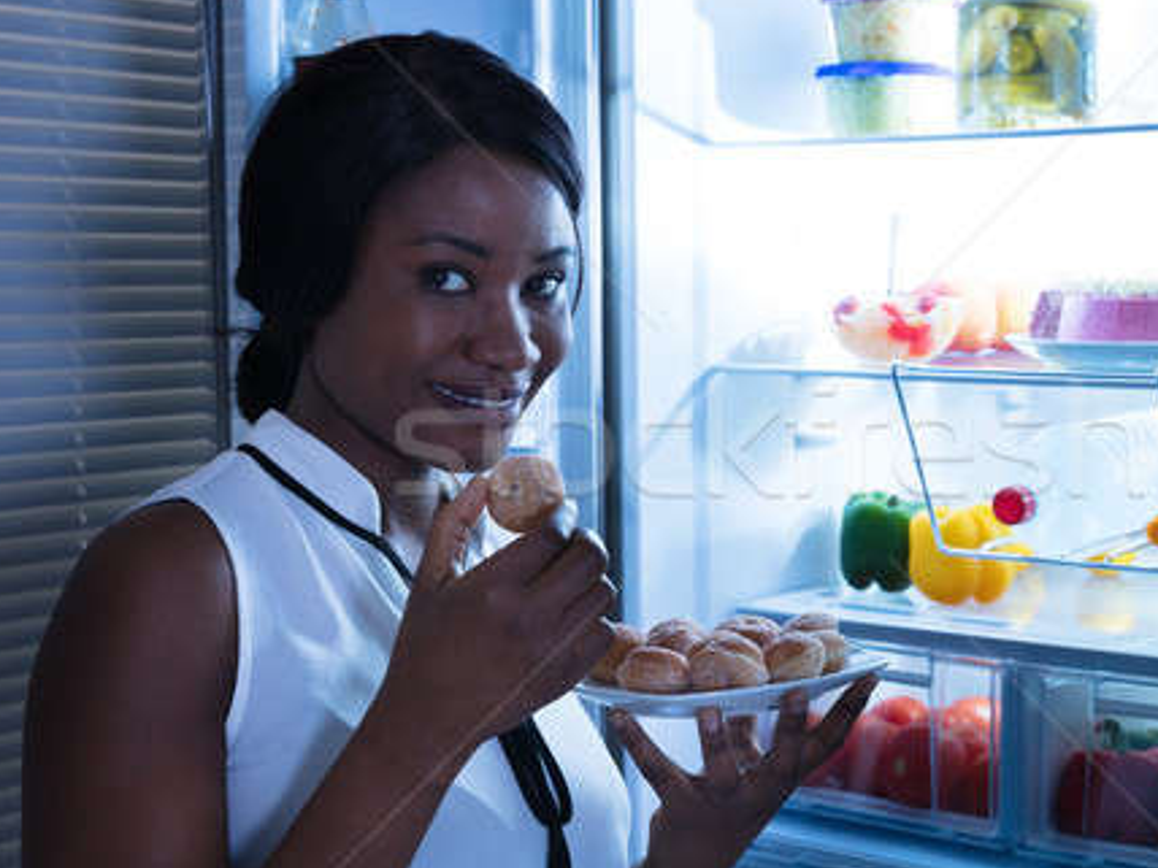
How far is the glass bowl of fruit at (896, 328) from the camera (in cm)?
198.2
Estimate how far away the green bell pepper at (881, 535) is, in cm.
211.7
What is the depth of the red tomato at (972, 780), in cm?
196.6
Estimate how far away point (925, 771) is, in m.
2.007
